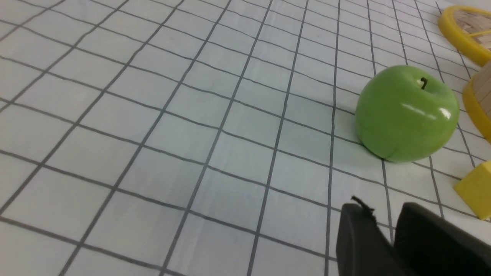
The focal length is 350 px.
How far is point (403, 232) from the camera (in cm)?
10.7
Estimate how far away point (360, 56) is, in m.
0.418
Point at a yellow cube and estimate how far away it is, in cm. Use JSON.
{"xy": [473, 188], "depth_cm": 28.6}
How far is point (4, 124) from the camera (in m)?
0.228
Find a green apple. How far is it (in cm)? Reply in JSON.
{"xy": [406, 114], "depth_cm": 26.1}
